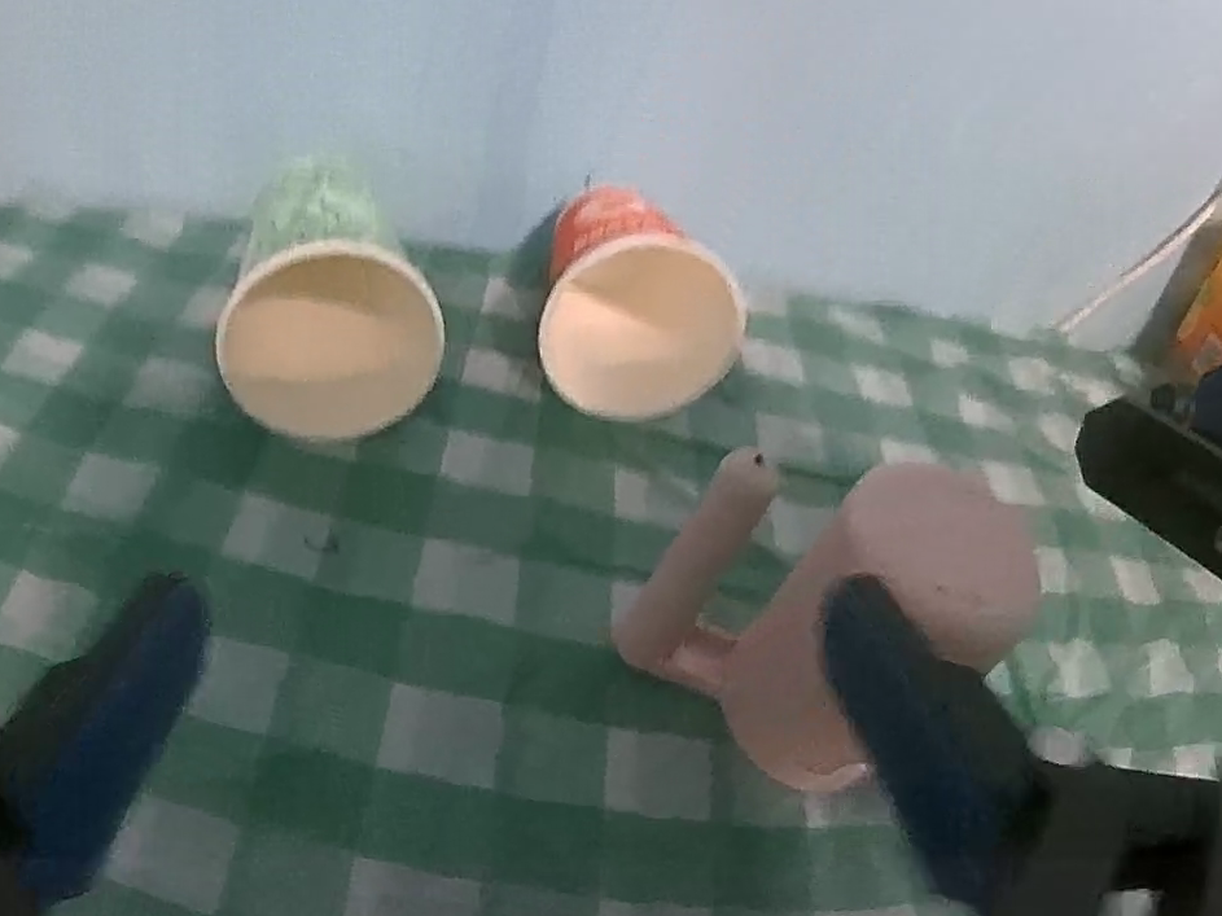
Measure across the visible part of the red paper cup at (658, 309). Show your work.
True size ≈ 8.6 cm
Edges: (548, 292), (744, 323)
Size in pixels = sqrt((744 - 548)^2 + (323 - 292)^2) = 198 px
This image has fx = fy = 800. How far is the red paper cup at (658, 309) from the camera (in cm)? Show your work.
Distance = focal length * true size / size in pixels = 800 * 8.6 / 198 = 34.7 cm
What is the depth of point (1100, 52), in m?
0.361
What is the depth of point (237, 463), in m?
0.297
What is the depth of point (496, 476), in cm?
31.6
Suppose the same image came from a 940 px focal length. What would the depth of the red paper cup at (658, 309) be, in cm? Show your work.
Distance = focal length * true size / size in pixels = 940 * 8.6 / 198 = 40.8 cm
